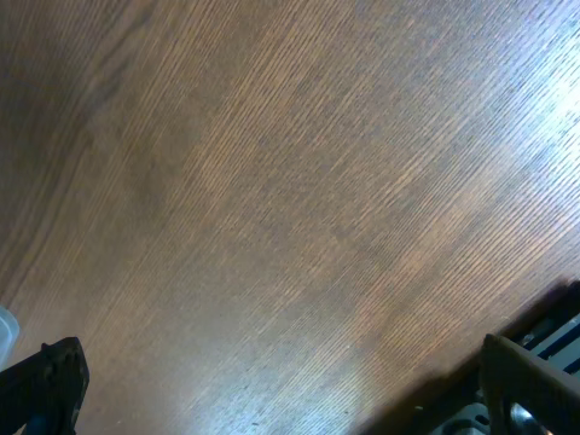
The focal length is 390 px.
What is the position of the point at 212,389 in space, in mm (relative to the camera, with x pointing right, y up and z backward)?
(-68, -149, -336)

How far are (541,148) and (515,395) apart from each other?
20.3 centimetres

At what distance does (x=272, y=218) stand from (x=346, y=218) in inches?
2.00

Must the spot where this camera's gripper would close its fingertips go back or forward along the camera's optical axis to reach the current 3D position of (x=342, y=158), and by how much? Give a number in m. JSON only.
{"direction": "forward", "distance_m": 0.160}

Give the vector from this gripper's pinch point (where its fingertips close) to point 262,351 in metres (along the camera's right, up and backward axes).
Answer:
(-0.018, -0.073, -0.220)

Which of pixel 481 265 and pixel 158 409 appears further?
pixel 158 409

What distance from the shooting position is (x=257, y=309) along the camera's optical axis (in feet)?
0.991

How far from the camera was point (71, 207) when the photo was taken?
292mm

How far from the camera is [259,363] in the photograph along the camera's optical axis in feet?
1.049

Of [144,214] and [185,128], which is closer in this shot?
[185,128]

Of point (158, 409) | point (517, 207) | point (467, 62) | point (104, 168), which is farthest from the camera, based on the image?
point (158, 409)

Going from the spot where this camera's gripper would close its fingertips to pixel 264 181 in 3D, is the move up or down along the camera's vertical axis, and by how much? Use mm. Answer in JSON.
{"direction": "up", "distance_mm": 59}

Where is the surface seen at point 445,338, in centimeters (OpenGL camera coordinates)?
(11.3, -8.9, -29.1)

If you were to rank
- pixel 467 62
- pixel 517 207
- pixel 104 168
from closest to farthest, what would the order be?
pixel 467 62 < pixel 517 207 < pixel 104 168

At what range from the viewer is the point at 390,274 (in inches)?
10.97

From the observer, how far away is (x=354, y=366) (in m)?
0.309

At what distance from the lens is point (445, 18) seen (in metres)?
0.221

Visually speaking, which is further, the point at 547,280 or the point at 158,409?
the point at 158,409

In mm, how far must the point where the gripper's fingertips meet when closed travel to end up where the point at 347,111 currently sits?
184

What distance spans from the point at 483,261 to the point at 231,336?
19.5cm

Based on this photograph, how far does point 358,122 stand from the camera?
246mm

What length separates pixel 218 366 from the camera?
12.85 inches

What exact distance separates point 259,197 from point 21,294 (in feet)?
0.766

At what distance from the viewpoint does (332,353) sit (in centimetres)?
30.7

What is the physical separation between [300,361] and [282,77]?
215mm

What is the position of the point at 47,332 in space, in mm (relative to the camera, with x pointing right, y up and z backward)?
(-216, -103, -339)

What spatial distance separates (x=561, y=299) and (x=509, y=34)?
0.575ft
